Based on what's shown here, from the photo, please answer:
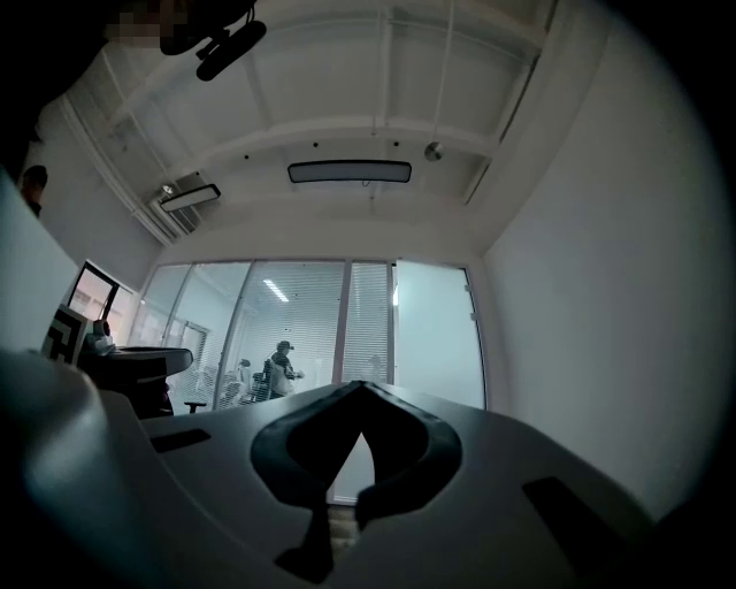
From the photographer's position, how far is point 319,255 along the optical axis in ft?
6.243

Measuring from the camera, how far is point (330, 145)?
1.826m

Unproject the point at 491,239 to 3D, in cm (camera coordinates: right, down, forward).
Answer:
(156.6, -68.7, 186.8)

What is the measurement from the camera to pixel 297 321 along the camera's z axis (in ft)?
5.165

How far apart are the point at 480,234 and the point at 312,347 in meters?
2.553

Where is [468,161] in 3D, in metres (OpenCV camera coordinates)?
(1.429, -1.873, 1.894)

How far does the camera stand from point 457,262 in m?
1.888

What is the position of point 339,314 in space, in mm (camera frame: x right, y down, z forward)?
(-259, 192, 1617)

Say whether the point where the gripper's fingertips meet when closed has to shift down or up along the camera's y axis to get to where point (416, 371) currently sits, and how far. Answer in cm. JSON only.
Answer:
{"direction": "down", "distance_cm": 61.6}

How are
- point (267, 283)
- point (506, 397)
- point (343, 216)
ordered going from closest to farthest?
point (506, 397), point (267, 283), point (343, 216)

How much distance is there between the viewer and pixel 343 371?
140.6cm

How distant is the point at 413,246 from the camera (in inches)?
77.97

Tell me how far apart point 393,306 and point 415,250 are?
2.497 feet

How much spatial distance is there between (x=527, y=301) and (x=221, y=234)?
3.889 m

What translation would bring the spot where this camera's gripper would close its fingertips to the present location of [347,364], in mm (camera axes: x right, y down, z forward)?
(-160, 549, 1327)

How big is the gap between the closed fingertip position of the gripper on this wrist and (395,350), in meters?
1.479

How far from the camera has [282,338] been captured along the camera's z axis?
1497mm

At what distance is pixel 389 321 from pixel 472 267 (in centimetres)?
121.4

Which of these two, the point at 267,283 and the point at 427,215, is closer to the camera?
the point at 267,283

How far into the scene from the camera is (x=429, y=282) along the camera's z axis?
180.3cm

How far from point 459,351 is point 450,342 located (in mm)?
125

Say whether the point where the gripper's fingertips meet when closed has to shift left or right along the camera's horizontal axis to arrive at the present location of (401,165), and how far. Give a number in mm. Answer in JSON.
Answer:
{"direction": "right", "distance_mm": 318}

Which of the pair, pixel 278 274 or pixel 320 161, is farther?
pixel 278 274

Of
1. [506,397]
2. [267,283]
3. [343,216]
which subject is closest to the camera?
[506,397]

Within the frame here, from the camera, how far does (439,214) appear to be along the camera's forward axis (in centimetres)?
228.3

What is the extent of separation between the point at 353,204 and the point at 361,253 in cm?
95.1

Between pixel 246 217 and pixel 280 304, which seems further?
pixel 246 217
